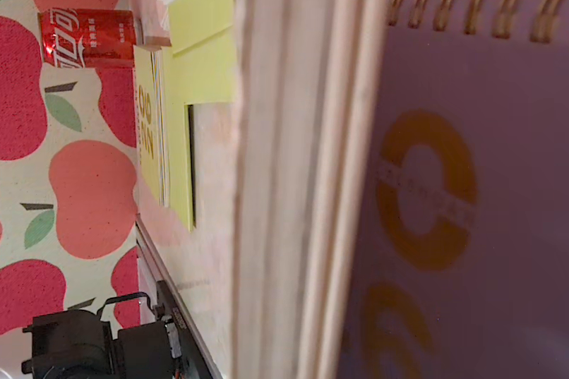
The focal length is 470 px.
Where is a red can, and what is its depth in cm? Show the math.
Pixel: (84, 36)
Opposite edges: (41, 38), (136, 38)
Apparent span = 136 - 41 = 95 px
Physical span ≈ 10.8 cm
Distance from the camera = focal length * physical span / apparent span = 470 * 10.8 / 95 = 53.4 cm
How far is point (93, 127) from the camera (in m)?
0.752
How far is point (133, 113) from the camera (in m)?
0.772
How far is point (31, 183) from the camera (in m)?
0.734
